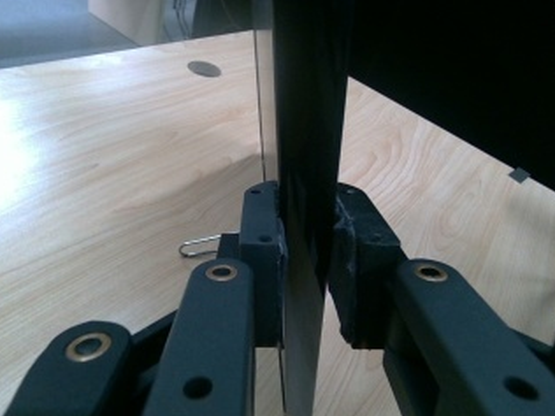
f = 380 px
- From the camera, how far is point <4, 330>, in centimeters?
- 21.7 centimeters.
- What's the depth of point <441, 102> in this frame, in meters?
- 0.899 meters.
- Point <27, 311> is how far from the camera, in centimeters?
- 22.9 centimeters.
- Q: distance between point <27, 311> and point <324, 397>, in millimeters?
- 195 millimeters.
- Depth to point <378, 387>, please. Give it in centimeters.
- 26.5 centimeters.
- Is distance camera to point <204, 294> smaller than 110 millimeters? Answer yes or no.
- Yes.
